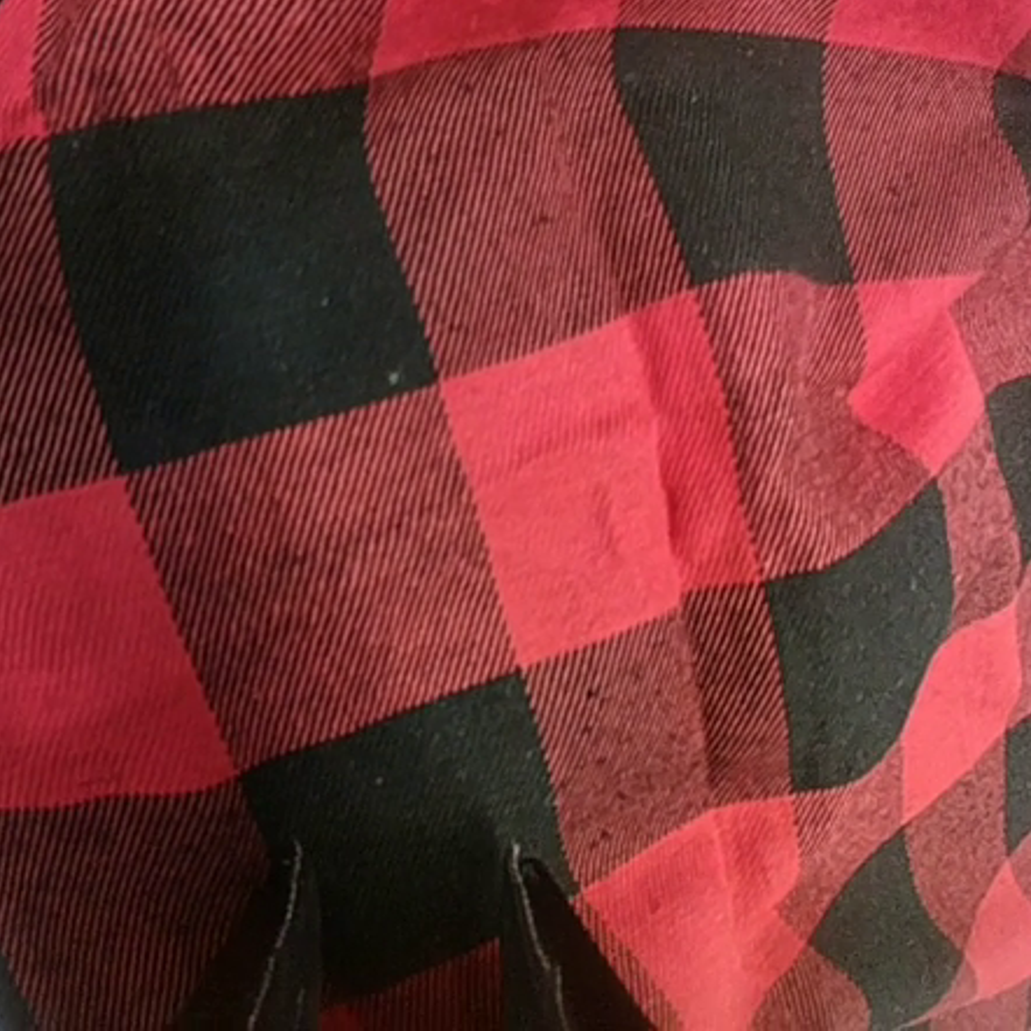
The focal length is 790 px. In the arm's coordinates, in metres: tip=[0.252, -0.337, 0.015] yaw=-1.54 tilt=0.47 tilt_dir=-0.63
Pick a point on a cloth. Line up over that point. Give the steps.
Cloth: pixel (404, 400)
Spot straight below the gripper: (401, 884)
Gap right in the picture ≈ 0.001 m
Gap up in the picture ≈ 0.063 m
Picture right, in the arm's axes = (cos(yaw), sin(yaw)) = (cos(-1.54), sin(-1.54)) = (0.031, -1.000)
Picture up, in the arm's axes = (-sin(yaw), cos(yaw)) = (1.000, 0.031)
Move = gap right × picture right + gap up × picture up = 0.001 × (0.031, -1.000) + 0.063 × (1.000, 0.031) = (0.063, 0.001) m
New position = tip + move = (0.252, -0.337) + (0.063, 0.001) = (0.315, -0.336) m
Distance to move = √(0.063² + 0.001²) = 0.063 m
Lined up before moving (within 0.02 m)? 0.063 ≥ 0.02, so no
